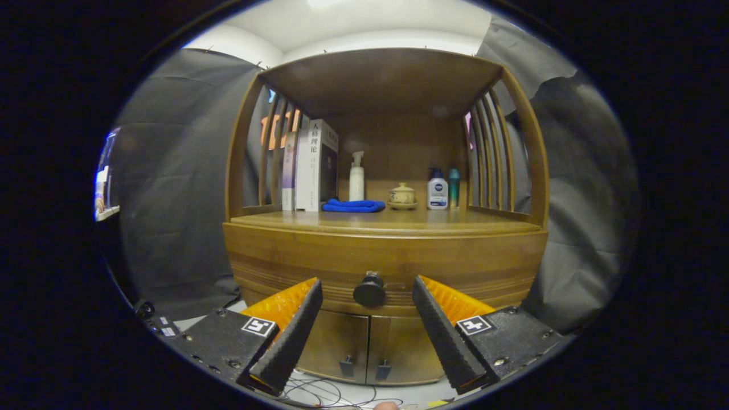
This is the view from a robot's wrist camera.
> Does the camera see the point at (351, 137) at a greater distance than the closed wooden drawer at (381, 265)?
yes
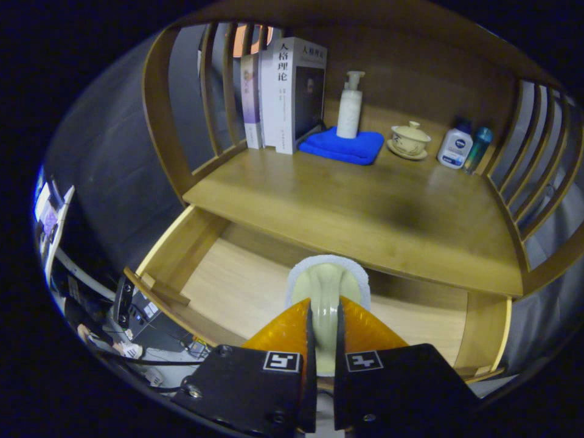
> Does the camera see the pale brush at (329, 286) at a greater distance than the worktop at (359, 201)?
no
